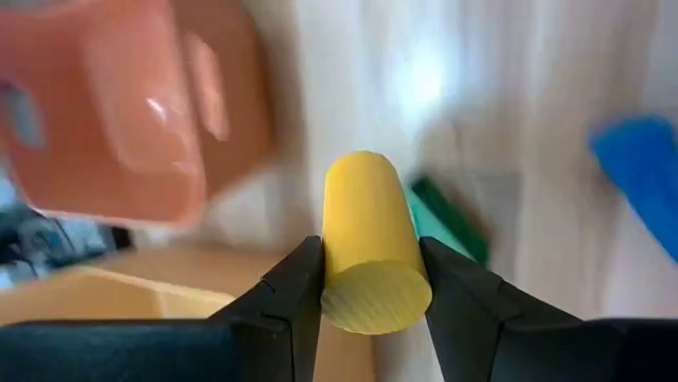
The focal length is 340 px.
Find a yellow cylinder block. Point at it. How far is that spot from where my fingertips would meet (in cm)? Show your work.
Where the fingertips would meet: pixel (374, 254), depth ≈ 11.0 cm
Yellow cylinder block: pixel (363, 216), depth ≈ 9.5 cm
Ahead = object depth − fingertip depth = 9.5 − 11.0 = -1.5 cm
Right of the fingertips ≈ -0.4 cm
Down from the fingertips ≈ -1.3 cm
Total distance = √(ahead² + right² + down²) = √((-1.5)² + (-0.4)² + (-1.3)²) = 2.0 cm
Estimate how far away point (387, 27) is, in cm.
18.8
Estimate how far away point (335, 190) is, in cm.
11.2
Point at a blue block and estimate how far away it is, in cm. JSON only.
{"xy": [641, 169], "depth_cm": 13.0}
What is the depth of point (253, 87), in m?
0.217
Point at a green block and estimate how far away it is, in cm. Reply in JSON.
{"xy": [445, 216], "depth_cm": 18.9}
